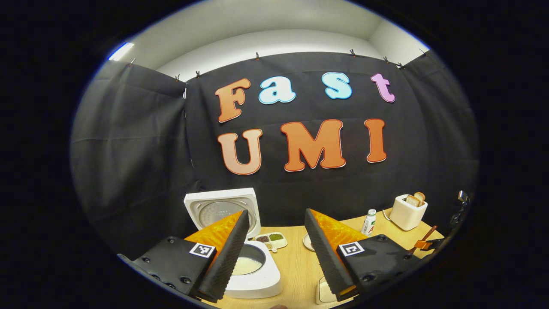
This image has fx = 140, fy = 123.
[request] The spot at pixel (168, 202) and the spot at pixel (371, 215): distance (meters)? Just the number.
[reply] 1.10
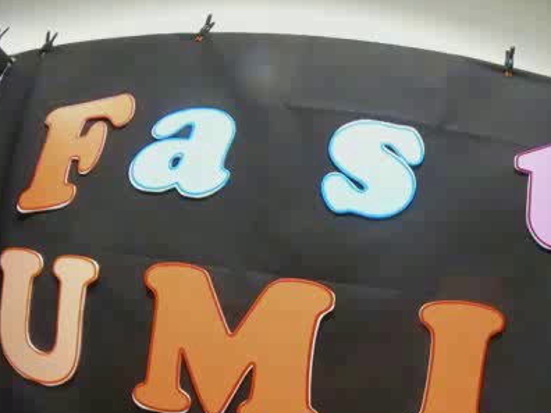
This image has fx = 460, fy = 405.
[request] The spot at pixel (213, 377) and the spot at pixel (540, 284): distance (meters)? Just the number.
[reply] 0.67
